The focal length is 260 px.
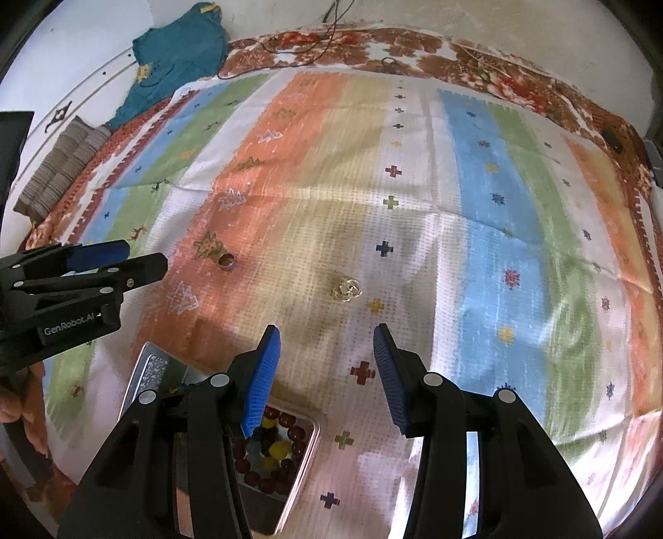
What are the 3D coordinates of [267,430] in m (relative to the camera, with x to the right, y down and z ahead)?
(-0.050, 0.124, 0.167)

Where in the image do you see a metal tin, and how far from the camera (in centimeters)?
(311, 440), 11.7 centimeters

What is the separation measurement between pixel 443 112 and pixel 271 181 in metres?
0.328

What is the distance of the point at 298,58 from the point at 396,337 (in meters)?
0.726

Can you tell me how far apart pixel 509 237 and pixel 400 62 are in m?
0.544

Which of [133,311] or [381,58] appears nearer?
[133,311]

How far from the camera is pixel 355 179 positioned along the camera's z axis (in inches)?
11.09

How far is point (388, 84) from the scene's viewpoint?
41.3 centimetres

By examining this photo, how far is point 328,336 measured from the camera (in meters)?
0.210

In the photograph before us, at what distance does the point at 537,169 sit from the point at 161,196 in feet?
1.953

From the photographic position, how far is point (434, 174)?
0.280 metres

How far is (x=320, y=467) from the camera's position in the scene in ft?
0.505

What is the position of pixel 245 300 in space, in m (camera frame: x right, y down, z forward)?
(-0.080, 0.027, 0.231)

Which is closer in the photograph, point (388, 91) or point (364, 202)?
point (364, 202)

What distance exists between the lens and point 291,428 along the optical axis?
6.46 inches

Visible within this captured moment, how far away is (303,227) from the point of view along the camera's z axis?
0.261m

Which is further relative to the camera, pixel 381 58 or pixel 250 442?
pixel 381 58

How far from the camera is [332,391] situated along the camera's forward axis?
0.621 feet
